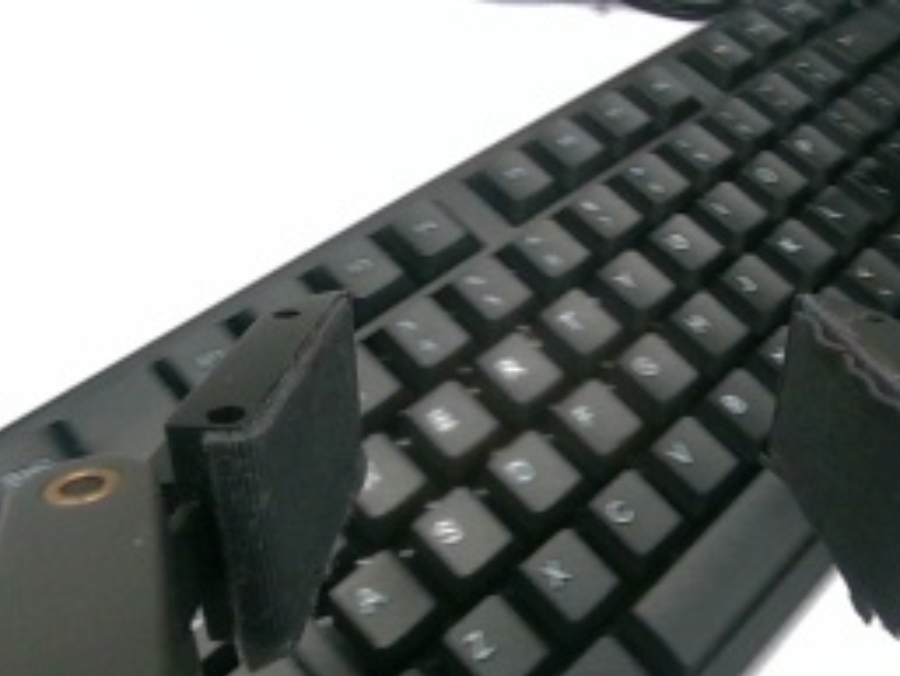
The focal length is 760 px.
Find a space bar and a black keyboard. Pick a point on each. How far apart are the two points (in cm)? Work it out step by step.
Space bar: at (702, 597), depth ≈ 14.4 cm
Black keyboard: at (583, 558), depth ≈ 14.3 cm
Difference in the image plane ≈ 2.4 cm
Depth difference = 14.4 - 14.3 = 0.1 cm
Straight-line distance = √(difference in the image plane² + depth difference²) = √(2.4² + 0.1²) = 2.4 cm
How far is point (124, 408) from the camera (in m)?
0.147
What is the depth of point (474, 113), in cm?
22.7
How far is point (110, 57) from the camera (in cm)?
21.8
